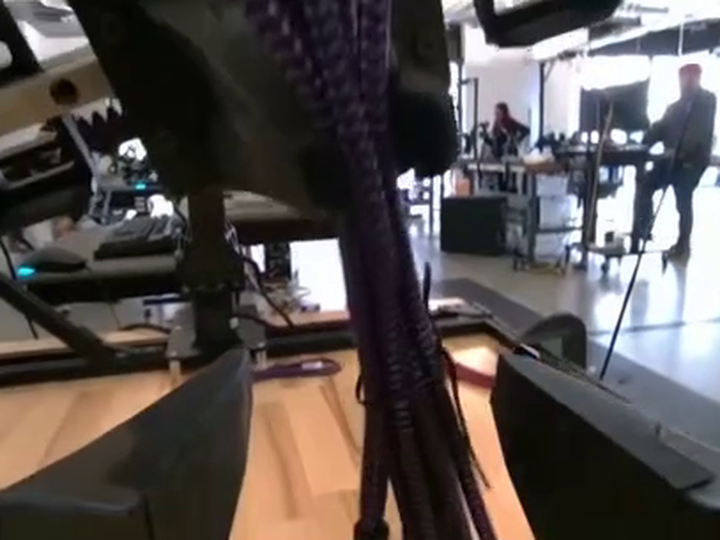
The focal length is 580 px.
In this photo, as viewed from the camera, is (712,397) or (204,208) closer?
(204,208)

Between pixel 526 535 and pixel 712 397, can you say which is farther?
pixel 712 397

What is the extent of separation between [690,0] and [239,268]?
236.36 inches

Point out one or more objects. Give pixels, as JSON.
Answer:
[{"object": "purple braided USB-C cable", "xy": [382, 321]}]

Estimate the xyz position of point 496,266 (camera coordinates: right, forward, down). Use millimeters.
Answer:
(1156, 4994, -30)

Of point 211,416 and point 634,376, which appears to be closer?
point 211,416

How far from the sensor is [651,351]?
3.261m

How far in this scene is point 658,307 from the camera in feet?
12.998

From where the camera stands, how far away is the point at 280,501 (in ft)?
1.421

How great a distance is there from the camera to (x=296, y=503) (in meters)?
0.430

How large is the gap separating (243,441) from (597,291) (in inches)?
174.00

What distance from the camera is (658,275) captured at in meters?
4.772

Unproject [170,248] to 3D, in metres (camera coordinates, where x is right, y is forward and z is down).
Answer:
(-0.406, 1.205, -0.045)

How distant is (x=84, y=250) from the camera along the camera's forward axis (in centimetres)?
125.3

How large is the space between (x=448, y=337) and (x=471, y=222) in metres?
4.528

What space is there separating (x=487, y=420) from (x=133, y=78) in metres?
0.500

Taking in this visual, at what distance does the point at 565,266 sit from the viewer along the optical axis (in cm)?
490.9

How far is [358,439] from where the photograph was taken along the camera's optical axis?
0.525 m
